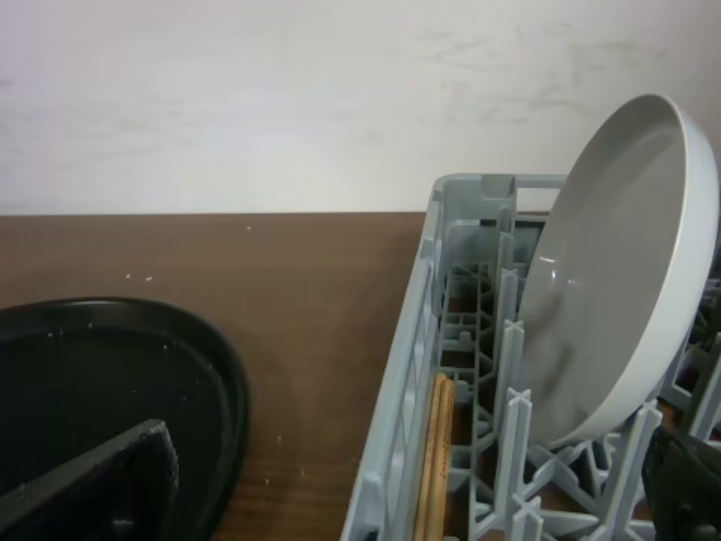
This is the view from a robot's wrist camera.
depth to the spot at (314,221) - 62.3cm
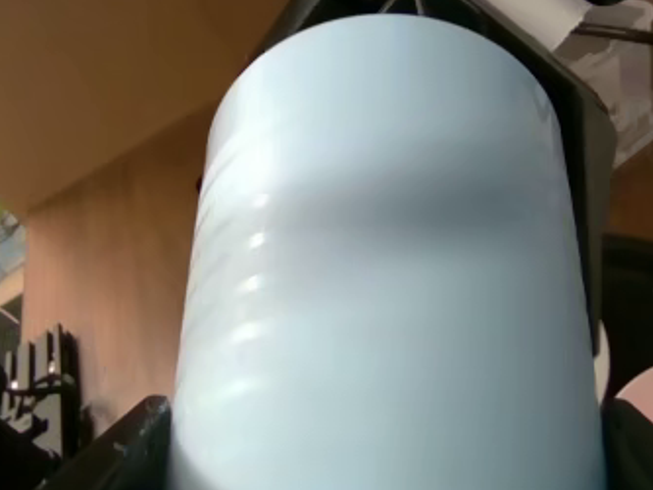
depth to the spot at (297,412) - 7.7cm
